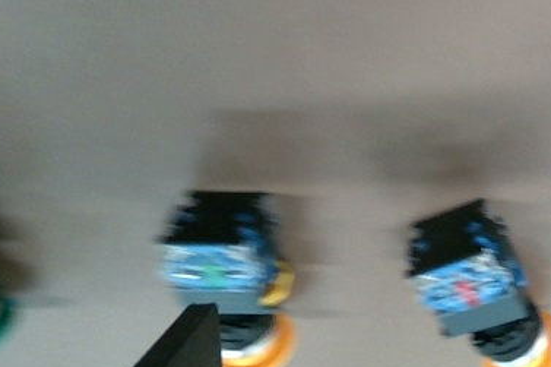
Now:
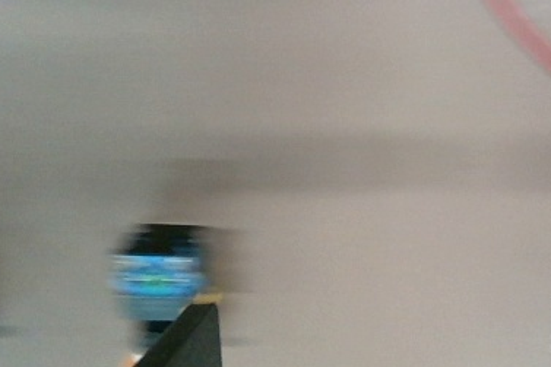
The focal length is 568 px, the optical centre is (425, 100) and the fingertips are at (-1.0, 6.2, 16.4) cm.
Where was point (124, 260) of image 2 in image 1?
[165, 251]
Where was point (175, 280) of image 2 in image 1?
[233, 270]
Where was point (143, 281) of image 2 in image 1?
[194, 271]
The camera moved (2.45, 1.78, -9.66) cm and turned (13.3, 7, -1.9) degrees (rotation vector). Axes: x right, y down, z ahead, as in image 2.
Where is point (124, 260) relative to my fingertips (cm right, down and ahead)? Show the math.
Match in image 1: (165, 251)
Lens distortion: small
Corrected for the turn = (165, 251) rotated by (-13.3, -7, 1.9) degrees = (35, 410)
Shift in y = 410 - 260 = 150 px
Pixels from centre = 410 - 100 = 310 px
Depth = (focal length * move down - pixels from centre * move ahead) / shift = (568 * 1.78 - 310 * (-9.66)) / 150 = (1011.04 - (-2994.6)) / 150 = 4005.64 / 150 = 26.7 cm
Right of the camera: about -14.3 cm
Down from the camera: about 7.6 cm
From the fingertips = (right, down, depth) - fingertips = (-14.3, 7.6, 26.7) - (-1.0, 6.2, 16.4) = (-13.3, 1.4, 10.3) cm
Between the fingers? no
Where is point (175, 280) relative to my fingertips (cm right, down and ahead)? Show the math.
Match in image 1: (233, 270)
Lens distortion: small
Corrected for the turn = (233, 270) rotated by (-13.3, -7, 1.9) degrees = (116, 433)
Shift in y = 433 - 280 = 153 px
Pixels from centre = 433 - 100 = 333 px
Depth = (focal length * move down - pixels from centre * move ahead) / shift = (568 * 1.78 - 333 * (-9.66)) / 153 = (1011.04 - (-3216.78)) / 153 = 4227.82 / 153 = 27.6 cm
Right of the camera: about -12.3 cm
Down from the camera: about 8.9 cm
From the fingertips = (right, down, depth) - fingertips = (-12.3, 8.9, 27.6) - (-1.0, 6.2, 16.4) = (-11.3, 2.7, 11.2) cm
Between the fingers? no
